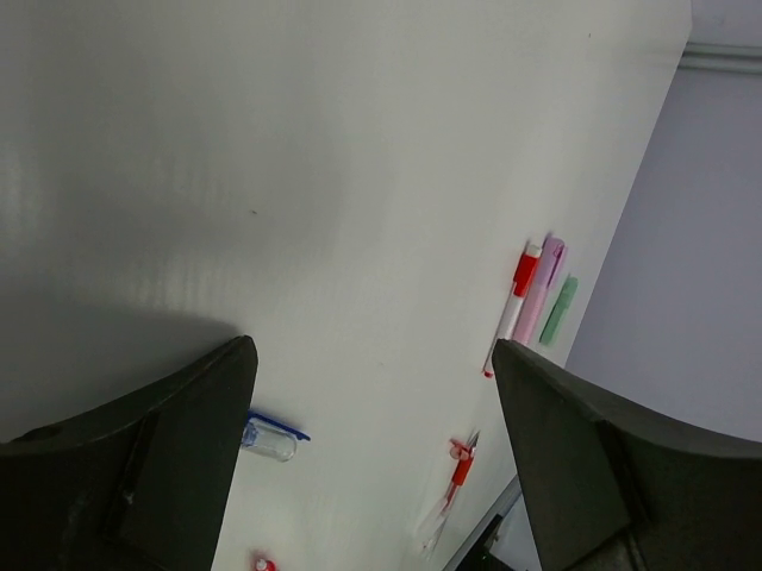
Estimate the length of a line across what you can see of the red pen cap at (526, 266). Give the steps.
True size ~ 4.0 cm
Opposite edges: (517, 295), (534, 245)
Apparent size = sqrt((534 - 517)**2 + (295 - 245)**2) = 53 px
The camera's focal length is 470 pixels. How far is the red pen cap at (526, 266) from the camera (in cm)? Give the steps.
Distance from the camera = focal length * true size / apparent size = 470 * 4.0 / 53 = 35.5 cm
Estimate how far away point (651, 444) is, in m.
0.066
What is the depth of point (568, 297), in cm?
52.6
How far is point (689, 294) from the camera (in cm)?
74.3
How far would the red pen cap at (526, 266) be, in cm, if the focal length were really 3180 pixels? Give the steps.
Distance from the camera = focal length * true size / apparent size = 3180 * 4.0 / 53 = 240.0 cm
